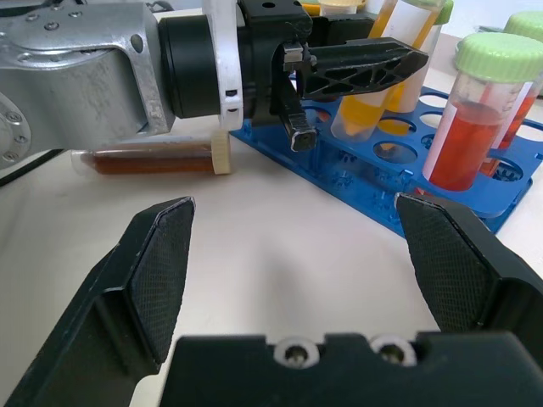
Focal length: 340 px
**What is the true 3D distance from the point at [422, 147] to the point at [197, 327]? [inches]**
6.7 inches.

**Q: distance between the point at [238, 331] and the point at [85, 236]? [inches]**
4.5 inches.

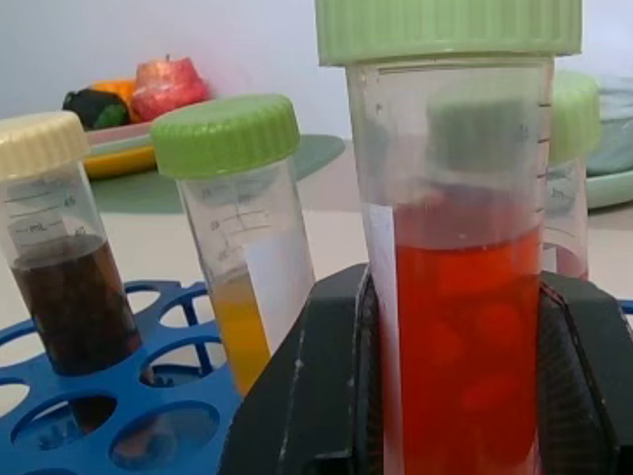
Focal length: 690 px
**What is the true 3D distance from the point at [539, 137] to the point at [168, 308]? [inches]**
6.7 inches.

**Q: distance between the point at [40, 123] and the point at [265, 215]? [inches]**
2.8 inches.

